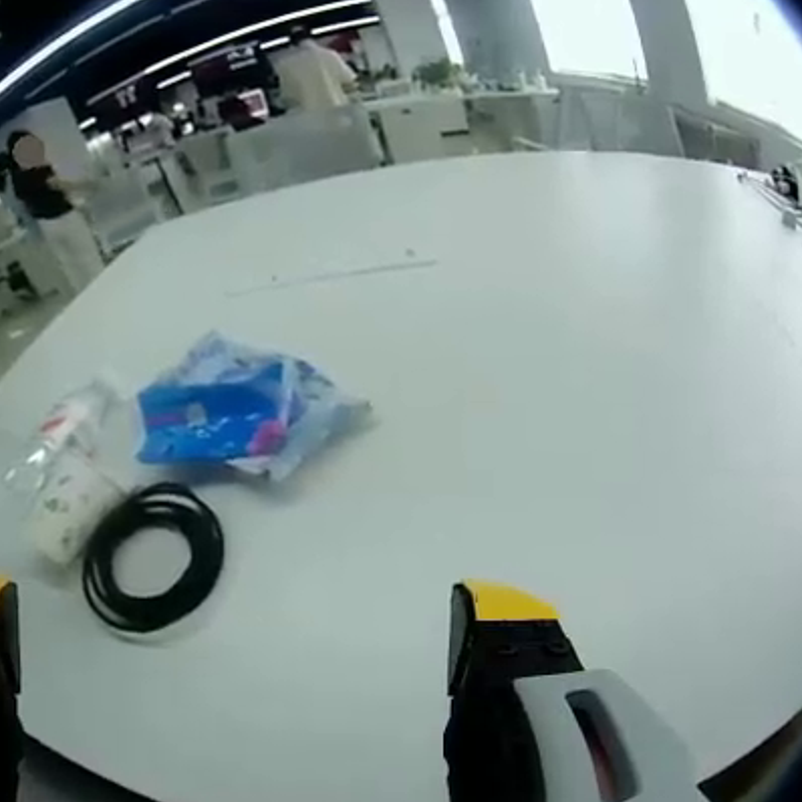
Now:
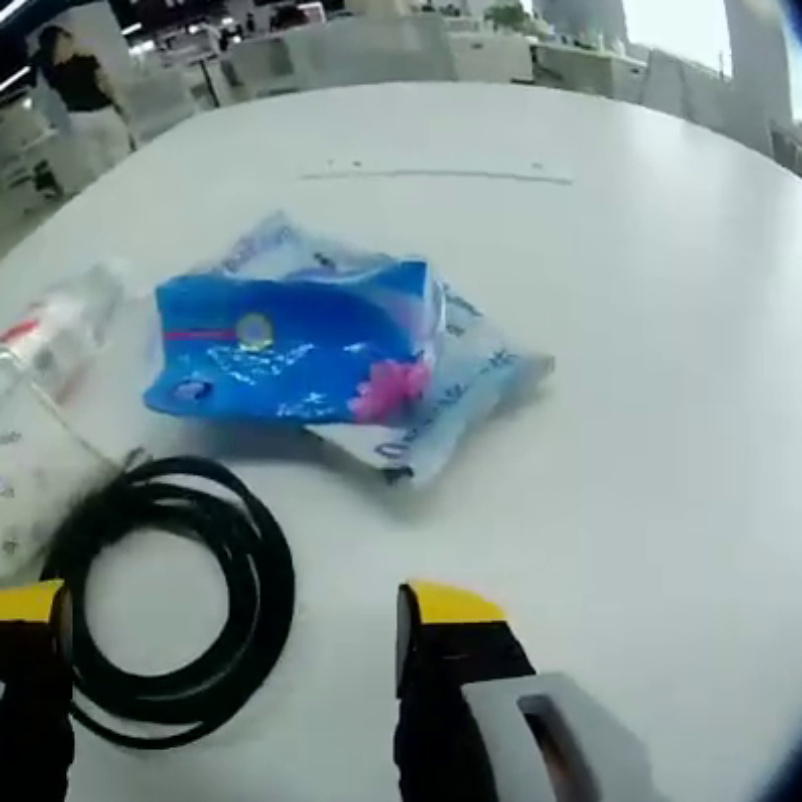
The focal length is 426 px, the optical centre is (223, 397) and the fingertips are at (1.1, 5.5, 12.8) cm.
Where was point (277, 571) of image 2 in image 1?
[214, 538]
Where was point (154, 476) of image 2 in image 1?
[146, 496]
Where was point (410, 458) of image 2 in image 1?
[270, 467]
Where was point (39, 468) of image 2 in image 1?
[84, 494]
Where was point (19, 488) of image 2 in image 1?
[72, 507]
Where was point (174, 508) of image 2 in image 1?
[158, 513]
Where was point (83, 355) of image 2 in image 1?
[94, 436]
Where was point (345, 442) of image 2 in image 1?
[243, 465]
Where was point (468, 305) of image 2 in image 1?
[325, 380]
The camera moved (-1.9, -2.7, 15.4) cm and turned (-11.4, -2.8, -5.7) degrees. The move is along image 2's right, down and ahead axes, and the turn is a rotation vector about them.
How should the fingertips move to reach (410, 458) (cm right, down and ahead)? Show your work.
In image 1: (270, 467)
Lens distortion: too large to triangulate
Estimated depth ~ 13.3 cm
Right of the camera ~ 6.3 cm
Down from the camera ~ 2.1 cm
Offset = (right, down, depth) - fingertips = (6.3, 2.1, 13.3) - (1.1, 5.5, 12.8) = (5.2, -3.4, 0.5) cm
Between the fingers? no
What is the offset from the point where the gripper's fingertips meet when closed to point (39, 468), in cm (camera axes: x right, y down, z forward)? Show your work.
In image 1: (84, 494)
Lens distortion: small
Without the rotation = (84, 494) rotated by (11.4, 2.8, 5.7) degrees = (105, 394)
Shift in y = 394 - 468 = -74 px
Pixels from centre = 394 - 397 = -3 px
Depth = (focal length * move down - pixels from centre * move ahead) / shift = (426 * (-2.7) - (-3) * 15.4) / (-74) = (-1150.2 - (-46.2)) / (-74) = -1104 / (-74) = 14.9 cm
Right of the camera ~ -7.0 cm
Down from the camera ~ 2.7 cm
Offset = (right, down, depth) - fingertips = (-7.0, 2.7, 14.9) - (1.1, 5.5, 12.8) = (-8.1, -2.8, 2.1) cm
Between the fingers? no
